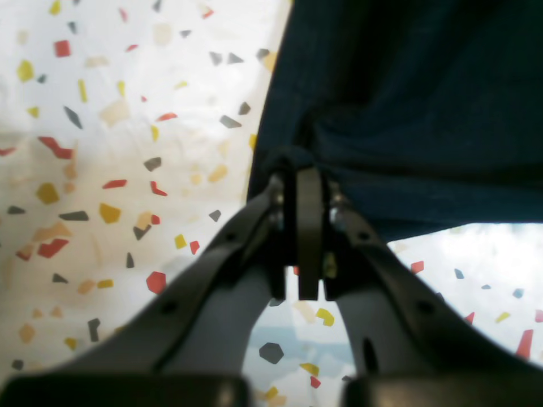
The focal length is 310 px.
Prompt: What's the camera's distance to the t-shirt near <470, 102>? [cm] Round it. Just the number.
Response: 16

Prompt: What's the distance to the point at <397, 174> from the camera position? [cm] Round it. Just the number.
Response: 16

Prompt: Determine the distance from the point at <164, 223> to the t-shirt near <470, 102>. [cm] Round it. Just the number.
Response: 19

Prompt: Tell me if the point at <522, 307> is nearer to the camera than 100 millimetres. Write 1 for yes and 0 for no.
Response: 0

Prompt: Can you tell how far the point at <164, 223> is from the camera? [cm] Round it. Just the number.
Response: 19

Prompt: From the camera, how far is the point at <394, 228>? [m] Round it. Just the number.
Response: 0.17

